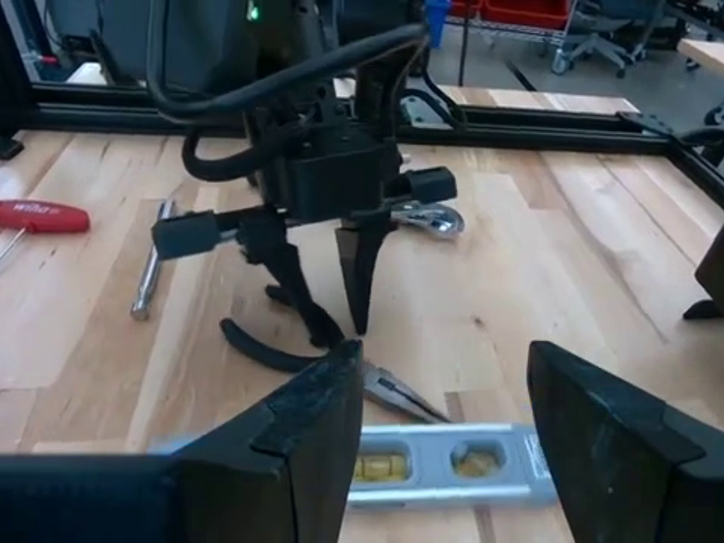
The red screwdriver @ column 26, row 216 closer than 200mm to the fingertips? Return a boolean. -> False
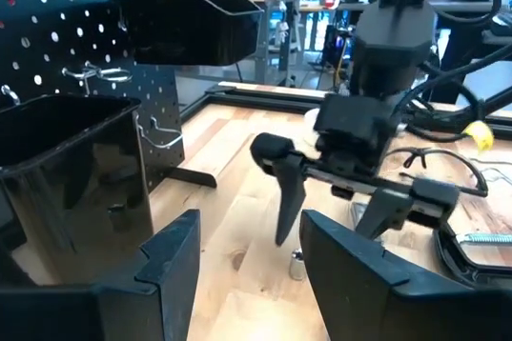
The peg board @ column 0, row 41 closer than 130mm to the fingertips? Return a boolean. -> False
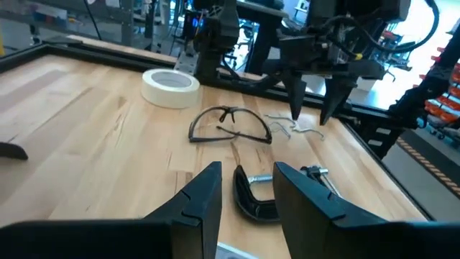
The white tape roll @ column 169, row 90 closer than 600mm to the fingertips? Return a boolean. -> True
